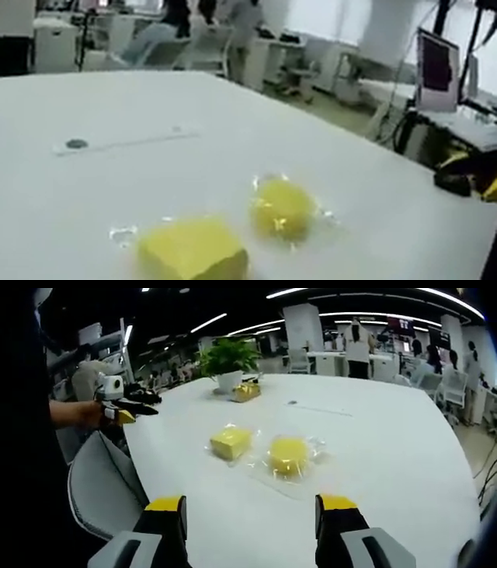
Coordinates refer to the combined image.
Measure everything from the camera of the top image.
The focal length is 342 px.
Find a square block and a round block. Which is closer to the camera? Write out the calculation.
Square block: at (192, 260), depth ≈ 28.8 cm
Round block: at (284, 206), depth ≈ 41.3 cm
Compare the depths: 28.8 < 41.3
Answer: square block
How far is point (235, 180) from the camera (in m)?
0.534
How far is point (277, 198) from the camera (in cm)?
42.7
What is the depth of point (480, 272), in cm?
41.0
